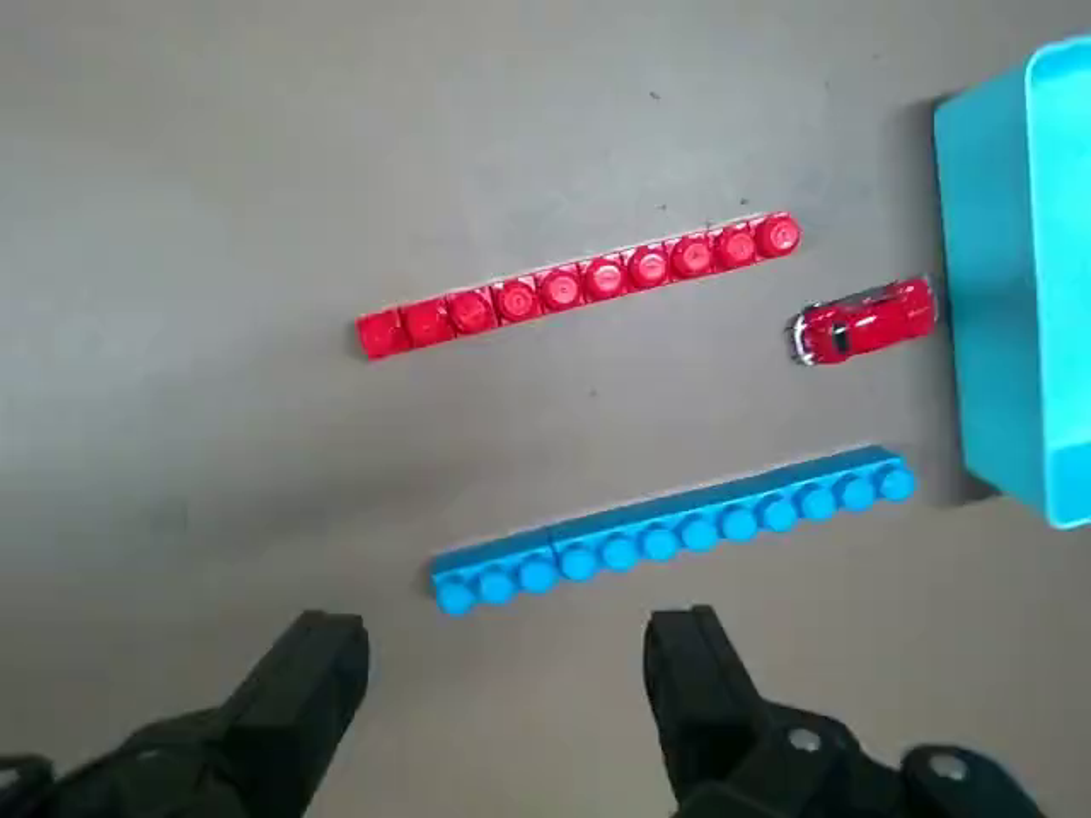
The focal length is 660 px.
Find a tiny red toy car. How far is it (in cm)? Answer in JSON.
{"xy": [866, 322], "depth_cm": 49.2}
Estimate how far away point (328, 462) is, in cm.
51.1
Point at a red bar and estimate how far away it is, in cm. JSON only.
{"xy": [580, 283], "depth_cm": 45.4}
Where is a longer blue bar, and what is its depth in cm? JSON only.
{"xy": [672, 534], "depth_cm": 50.1}
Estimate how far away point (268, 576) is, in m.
0.528
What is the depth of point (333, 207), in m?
0.470
